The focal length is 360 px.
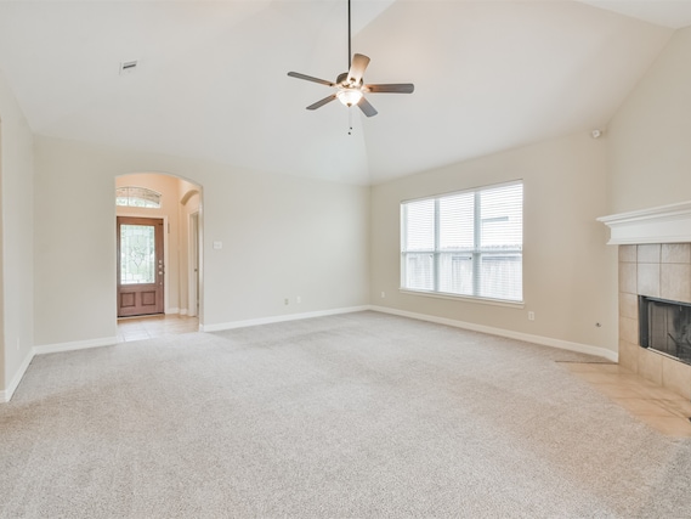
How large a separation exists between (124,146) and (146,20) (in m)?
2.21

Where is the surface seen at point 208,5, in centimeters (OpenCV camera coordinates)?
(-128, -237, 335)

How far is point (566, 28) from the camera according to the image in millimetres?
3360

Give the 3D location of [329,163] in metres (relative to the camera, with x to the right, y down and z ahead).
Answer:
(-0.29, -1.78, 6.63)

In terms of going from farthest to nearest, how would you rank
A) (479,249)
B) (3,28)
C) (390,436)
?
(479,249) > (3,28) > (390,436)

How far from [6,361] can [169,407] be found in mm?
1576

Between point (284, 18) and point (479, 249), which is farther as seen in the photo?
point (479, 249)

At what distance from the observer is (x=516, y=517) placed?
1645mm

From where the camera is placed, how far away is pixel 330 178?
277 inches

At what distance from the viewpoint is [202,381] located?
3491mm

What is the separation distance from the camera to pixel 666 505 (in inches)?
67.6

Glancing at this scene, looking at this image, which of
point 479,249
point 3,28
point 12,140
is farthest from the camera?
point 479,249

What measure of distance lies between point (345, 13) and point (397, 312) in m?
5.01

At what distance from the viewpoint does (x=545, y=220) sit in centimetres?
468

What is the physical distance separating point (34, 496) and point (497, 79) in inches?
207

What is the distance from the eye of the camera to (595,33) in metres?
3.32

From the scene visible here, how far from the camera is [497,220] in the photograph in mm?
5335

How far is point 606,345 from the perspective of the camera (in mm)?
4153

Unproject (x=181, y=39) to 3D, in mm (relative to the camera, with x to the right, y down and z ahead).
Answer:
(-1666, -2237, 3644)

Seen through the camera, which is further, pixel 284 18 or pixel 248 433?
pixel 284 18

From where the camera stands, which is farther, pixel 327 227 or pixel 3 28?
pixel 327 227

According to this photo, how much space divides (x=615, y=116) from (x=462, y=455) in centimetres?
408

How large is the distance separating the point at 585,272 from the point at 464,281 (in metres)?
1.81
